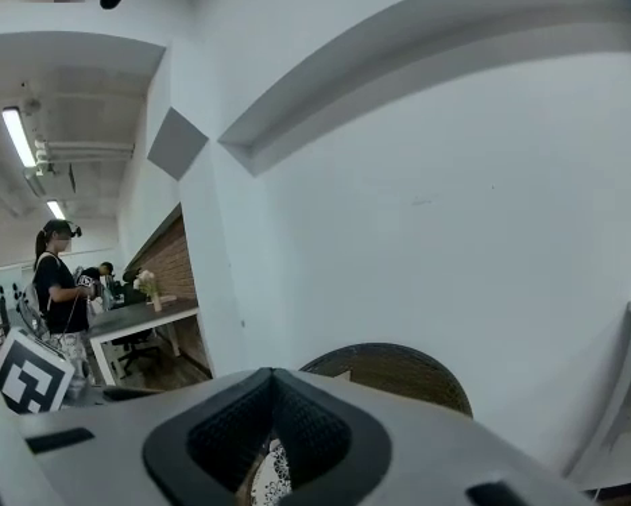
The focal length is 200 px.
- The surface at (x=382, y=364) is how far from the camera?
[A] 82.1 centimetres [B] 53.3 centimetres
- B
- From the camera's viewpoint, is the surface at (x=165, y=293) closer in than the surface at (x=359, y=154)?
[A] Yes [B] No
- B
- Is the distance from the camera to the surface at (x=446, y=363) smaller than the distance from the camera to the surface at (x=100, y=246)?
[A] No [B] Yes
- B
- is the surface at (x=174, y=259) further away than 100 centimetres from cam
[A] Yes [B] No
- A
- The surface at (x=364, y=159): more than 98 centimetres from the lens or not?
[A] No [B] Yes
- A
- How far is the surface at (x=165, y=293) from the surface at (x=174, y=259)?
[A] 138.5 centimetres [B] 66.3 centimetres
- B
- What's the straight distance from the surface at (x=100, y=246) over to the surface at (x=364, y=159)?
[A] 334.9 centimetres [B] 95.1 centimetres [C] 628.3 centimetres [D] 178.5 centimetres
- C
